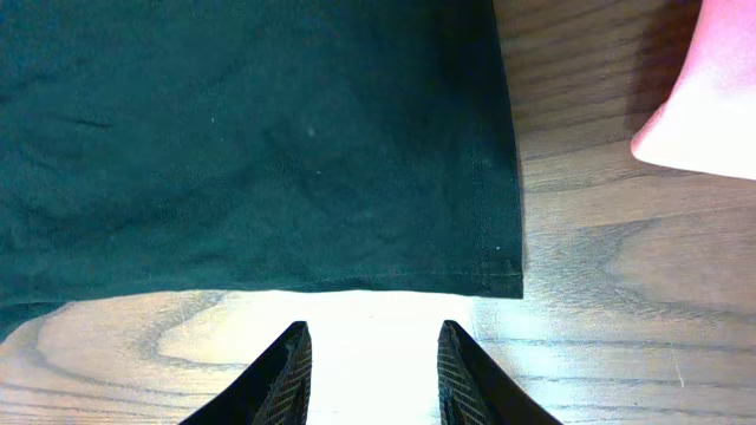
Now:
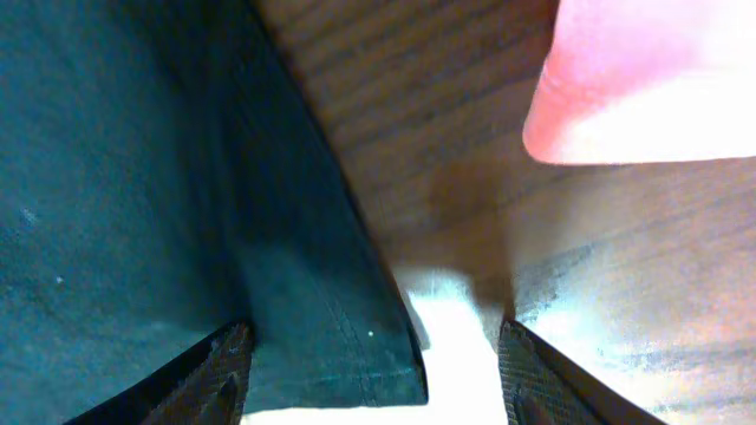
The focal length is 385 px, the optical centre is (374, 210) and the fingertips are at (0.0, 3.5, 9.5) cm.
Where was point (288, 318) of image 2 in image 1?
[448, 228]
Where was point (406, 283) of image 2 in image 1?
[528, 221]
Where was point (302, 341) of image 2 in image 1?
[450, 246]
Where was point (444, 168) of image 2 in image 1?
[574, 153]
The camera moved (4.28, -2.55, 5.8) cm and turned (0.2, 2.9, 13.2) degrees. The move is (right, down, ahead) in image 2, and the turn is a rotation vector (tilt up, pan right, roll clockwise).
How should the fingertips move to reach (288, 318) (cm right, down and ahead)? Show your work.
Same point in image 1: (448, 228)
Lens distortion: small
Corrected for the turn = (448, 228) rotated by (-0.2, -2.9, -13.2) degrees = (430, 214)
Parallax in x = 430 − 288 = 142 px
Pixels from centre = 430 − 374 = 56 px
Depth = (focal length × move right − pixels from centre × move ahead) / parallax = (385 × 4.28 − 56 × 5.8) / 142 = (1647.8 − 324.8) / 142 = 1323 / 142 = 9.3 cm
Right of the camera = (x − centre x) × depth / focal length = (288 − 374) × 9.3 / 385 = -2.1 cm
Down from the camera = (y − centre y) × depth / focal length = (318 − 210) × 9.3 / 385 = 2.6 cm
From the fingertips = (right, down, depth) − fingertips = (-2.1, 2.6, 9.3) − (0.0, 3.5, 9.5) = (-2.1, -0.9, -0.2) cm
Is that point where the fingertips would close? maybe
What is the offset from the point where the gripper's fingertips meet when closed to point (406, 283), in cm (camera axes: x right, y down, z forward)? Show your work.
Same point in image 1: (528, 221)
Lens distortion: small
Corrected for the turn = (528, 221) rotated by (-0.2, -2.9, -13.2) degrees = (505, 190)
Parallax in x = 505 − 406 = 99 px
Pixels from centre = 505 − 374 = 131 px
Depth = (focal length × move right − pixels from centre × move ahead) / parallax = (385 × 4.28 − 131 × 5.8) / 99 = (1647.8 − 759.8) / 99 = 888 / 99 = 9.0 cm
Right of the camera = (x − centre x) × depth / focal length = (406 − 374) × 9.0 / 385 = 0.7 cm
Down from the camera = (y − centre y) × depth / focal length = (283 − 210) × 9.0 / 385 = 1.7 cm
From the fingertips = (right, down, depth) − fingertips = (0.7, 1.7, 9.0) − (0.0, 3.5, 9.5) = (0.7, -1.8, -0.5) cm
Is that point where the fingertips would close? no
